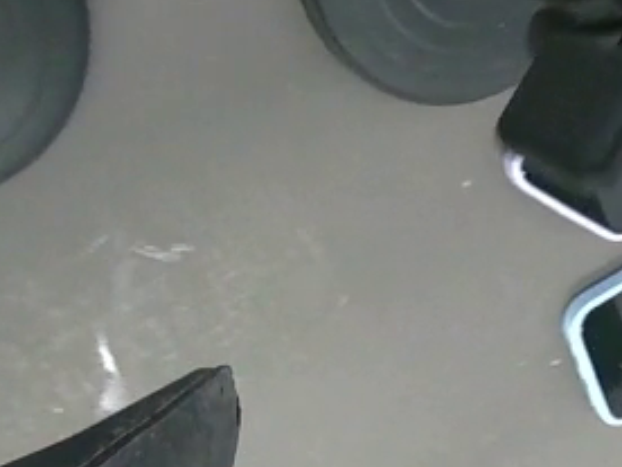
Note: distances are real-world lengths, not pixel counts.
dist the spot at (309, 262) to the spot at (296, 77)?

Close to 72 mm.

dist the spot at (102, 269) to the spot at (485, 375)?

Close to 170 mm.

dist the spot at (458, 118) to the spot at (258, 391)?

Close to 136 mm.

